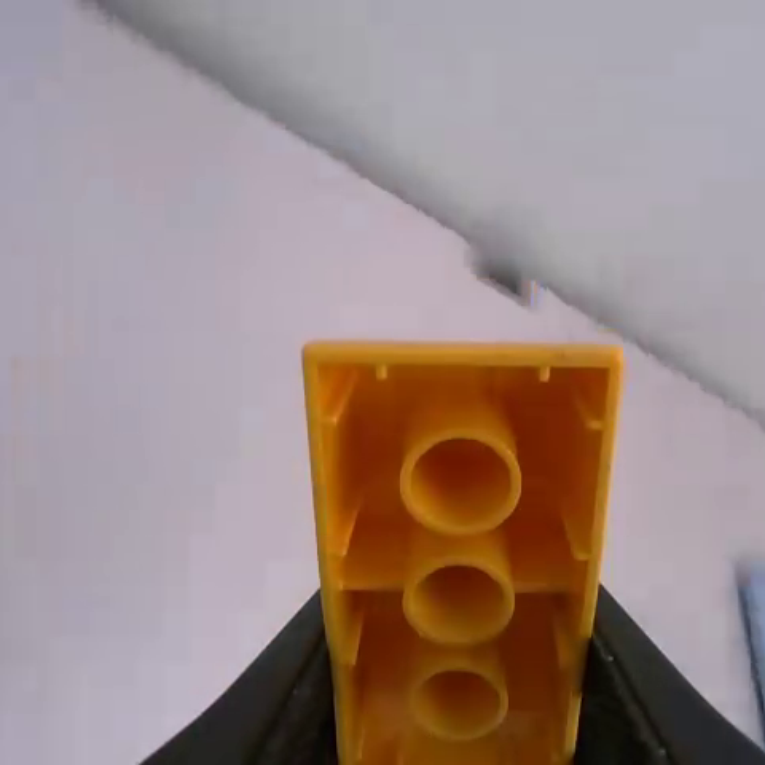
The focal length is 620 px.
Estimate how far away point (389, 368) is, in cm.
7.3
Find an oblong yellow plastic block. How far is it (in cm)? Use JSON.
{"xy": [464, 550], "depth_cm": 7.2}
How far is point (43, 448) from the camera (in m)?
0.245
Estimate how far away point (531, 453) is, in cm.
7.9
